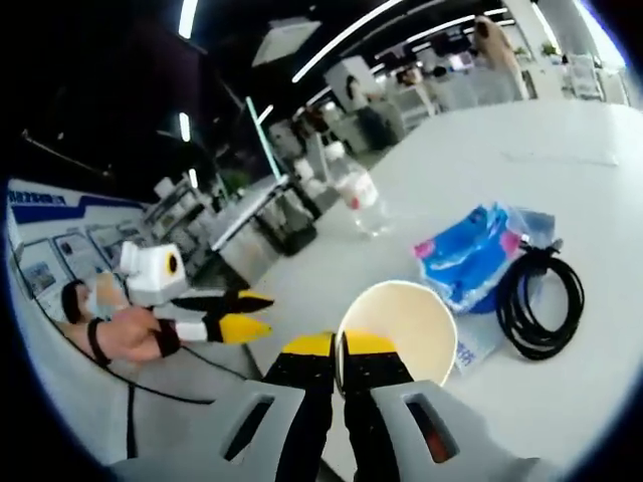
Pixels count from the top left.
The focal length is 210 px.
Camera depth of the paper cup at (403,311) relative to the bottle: closer.
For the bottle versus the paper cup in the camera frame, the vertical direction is up.
